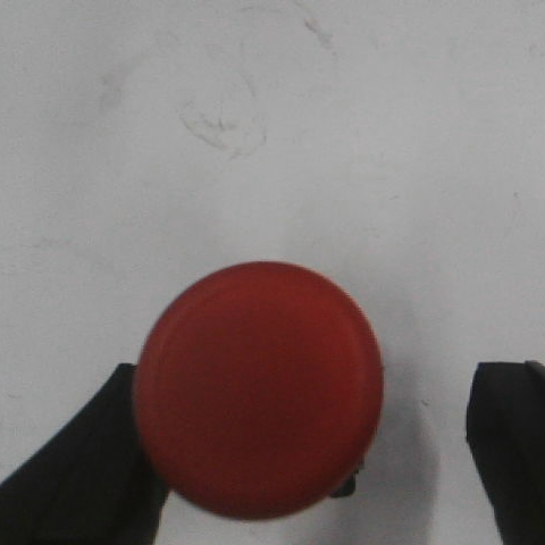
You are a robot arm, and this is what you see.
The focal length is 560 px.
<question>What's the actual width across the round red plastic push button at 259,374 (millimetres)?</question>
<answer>I'd estimate 37 millimetres.</answer>
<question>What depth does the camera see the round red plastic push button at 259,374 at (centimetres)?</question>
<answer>The depth is 8.3 centimetres.</answer>
